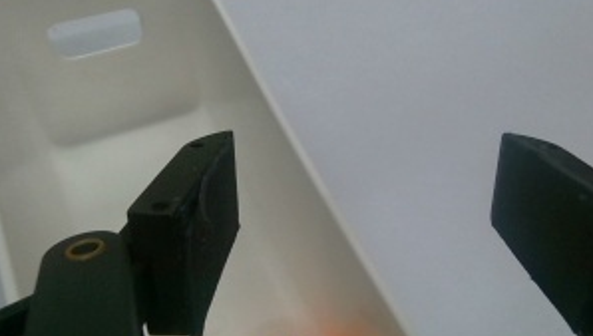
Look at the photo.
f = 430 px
(1) What's the distance from my viewpoint to pixel (588, 126), in cm? A rough figure will do. Format: JSON
Solution: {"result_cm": 30}
(2) how far is it the white worktop @ (498, 38) to pixel (8, 279)
In cm, please. A rough figure will do. Format: JSON
Solution: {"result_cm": 35}
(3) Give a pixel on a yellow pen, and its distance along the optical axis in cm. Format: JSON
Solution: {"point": null, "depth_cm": null}
(4) Of pixel (566, 76) and pixel (12, 24), which sits deeper in the scene? Format: JSON
Solution: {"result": "pixel (566, 76)"}
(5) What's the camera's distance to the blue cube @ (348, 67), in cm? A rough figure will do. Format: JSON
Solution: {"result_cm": null}
